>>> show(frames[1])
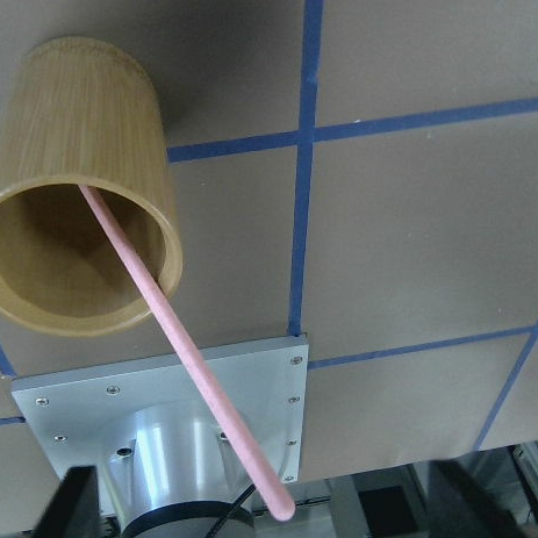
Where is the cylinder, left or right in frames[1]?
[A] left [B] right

A

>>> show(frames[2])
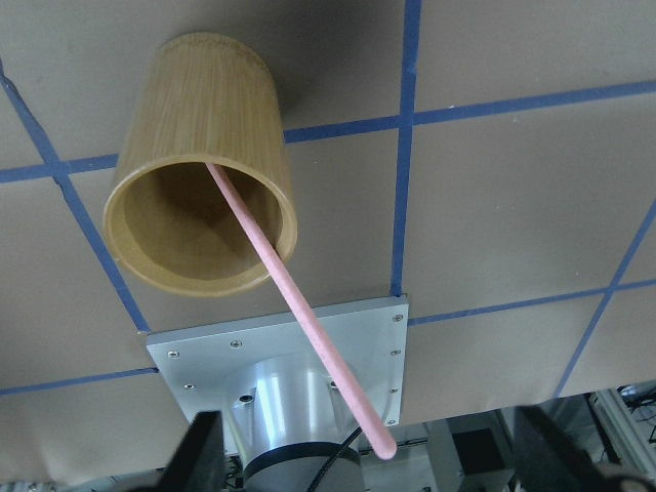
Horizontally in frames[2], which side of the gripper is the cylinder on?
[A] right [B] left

B

